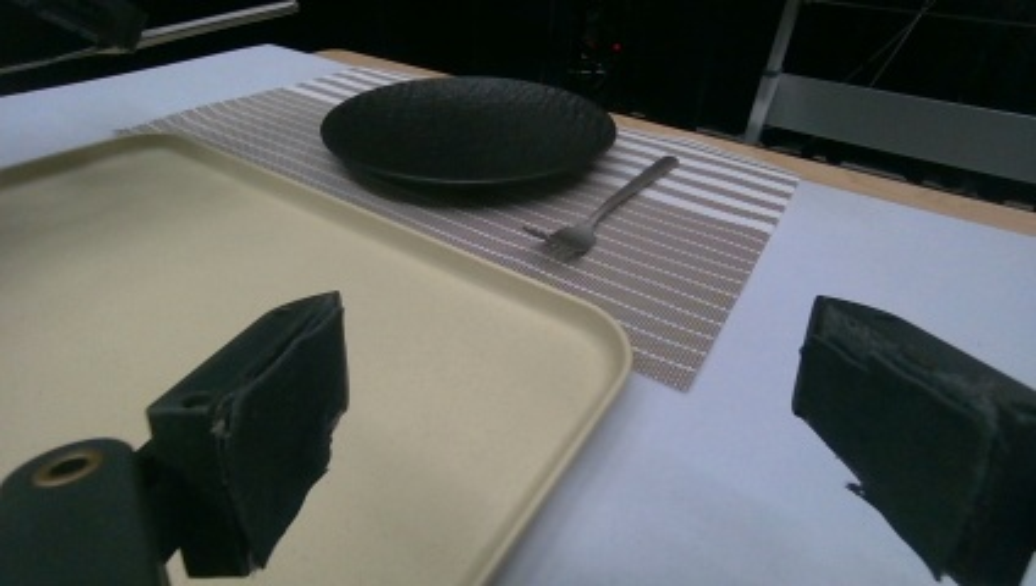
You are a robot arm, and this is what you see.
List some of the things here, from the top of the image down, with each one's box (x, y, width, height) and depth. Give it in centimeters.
- striped placemat: [122, 68, 675, 323], 28.3 cm
- black plate: [320, 78, 296, 110], 39.9 cm
- beige tray: [0, 137, 630, 449], 21.0 cm
- silver fork: [523, 156, 156, 105], 29.7 cm

